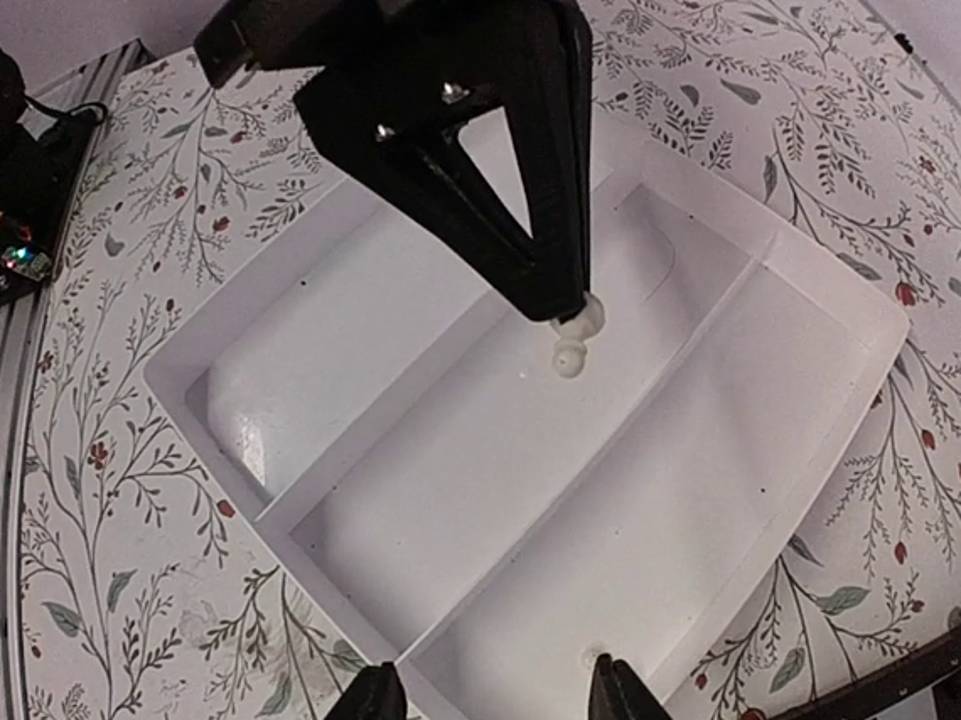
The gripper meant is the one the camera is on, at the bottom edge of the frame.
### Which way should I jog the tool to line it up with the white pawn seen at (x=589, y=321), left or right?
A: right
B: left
A

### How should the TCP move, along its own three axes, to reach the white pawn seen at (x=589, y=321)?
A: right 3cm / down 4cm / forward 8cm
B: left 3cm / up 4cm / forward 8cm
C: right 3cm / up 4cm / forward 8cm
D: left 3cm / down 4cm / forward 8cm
C

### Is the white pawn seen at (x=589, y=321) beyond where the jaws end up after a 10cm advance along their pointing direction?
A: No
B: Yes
A

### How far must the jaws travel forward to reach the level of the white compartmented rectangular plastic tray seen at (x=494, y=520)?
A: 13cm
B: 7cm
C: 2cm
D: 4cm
A

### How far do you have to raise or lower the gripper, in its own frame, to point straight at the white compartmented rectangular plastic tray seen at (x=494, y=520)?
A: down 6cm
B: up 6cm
A

